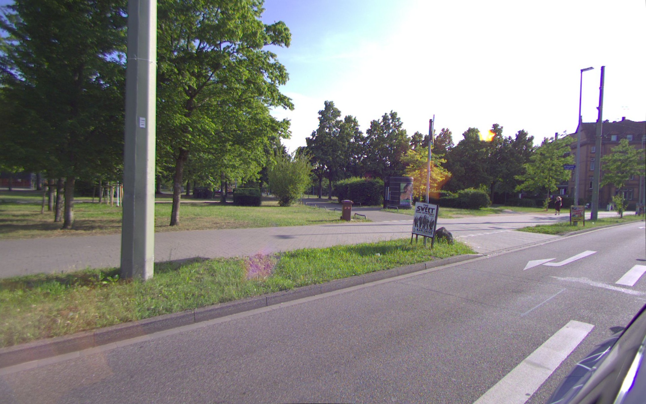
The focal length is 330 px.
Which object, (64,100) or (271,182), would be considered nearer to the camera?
(64,100)

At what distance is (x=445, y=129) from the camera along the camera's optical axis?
53883mm

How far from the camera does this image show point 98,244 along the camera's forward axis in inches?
283

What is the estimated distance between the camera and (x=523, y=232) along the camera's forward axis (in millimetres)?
14131

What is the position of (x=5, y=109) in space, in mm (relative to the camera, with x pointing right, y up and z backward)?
(-7647, 2084, -8159)

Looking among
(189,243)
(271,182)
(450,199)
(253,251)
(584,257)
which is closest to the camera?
(253,251)

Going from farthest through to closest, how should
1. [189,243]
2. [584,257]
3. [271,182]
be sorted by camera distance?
[271,182] > [584,257] > [189,243]

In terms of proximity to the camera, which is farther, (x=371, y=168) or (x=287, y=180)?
(x=371, y=168)

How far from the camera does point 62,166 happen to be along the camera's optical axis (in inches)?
354

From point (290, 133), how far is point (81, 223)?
7.84 metres

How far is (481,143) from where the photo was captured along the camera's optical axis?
55959 millimetres

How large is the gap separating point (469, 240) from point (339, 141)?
3578 cm

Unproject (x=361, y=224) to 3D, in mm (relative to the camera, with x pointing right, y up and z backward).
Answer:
(1739, -1026, -13518)

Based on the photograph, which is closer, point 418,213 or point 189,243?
point 189,243

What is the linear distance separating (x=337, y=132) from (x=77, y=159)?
41.3 m

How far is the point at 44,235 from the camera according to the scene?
8110 mm

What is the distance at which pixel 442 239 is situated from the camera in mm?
9271

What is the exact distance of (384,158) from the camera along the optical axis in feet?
178

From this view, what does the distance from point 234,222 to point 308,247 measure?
537 centimetres

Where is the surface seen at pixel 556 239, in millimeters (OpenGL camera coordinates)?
(9061, -1502, -12728)

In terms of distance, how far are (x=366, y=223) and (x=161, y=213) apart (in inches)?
379

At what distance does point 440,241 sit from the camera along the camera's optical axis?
9582 mm

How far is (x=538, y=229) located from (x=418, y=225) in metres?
9.77
